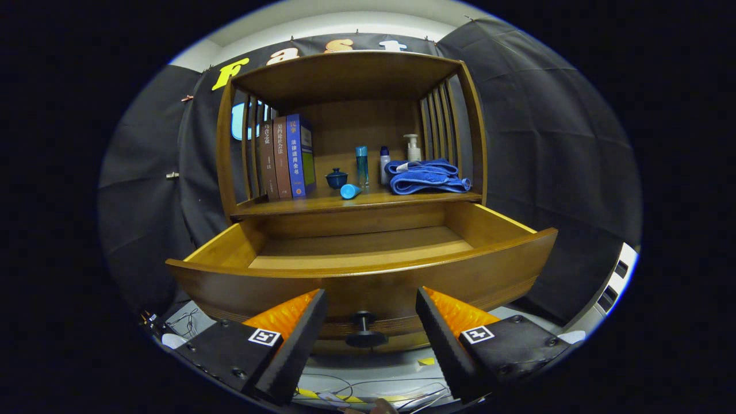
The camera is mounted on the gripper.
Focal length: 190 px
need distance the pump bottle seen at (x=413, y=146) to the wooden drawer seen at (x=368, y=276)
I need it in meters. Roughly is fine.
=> About 0.54 meters.
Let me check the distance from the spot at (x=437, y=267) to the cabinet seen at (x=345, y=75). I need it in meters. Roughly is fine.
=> 0.54 meters
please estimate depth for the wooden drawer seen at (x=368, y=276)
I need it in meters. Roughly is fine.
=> Roughly 0.14 meters.
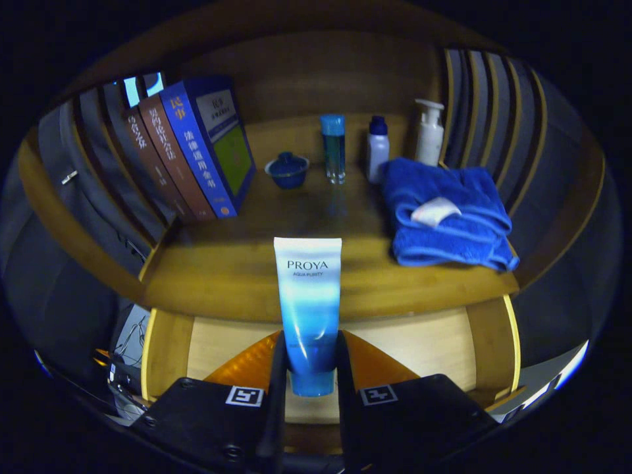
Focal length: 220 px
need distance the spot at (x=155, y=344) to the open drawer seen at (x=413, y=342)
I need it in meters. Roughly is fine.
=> About 0.39 meters.
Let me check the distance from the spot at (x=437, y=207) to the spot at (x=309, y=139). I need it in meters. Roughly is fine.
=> 0.31 meters
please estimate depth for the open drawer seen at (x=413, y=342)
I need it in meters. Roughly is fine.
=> Roughly 0.26 meters.
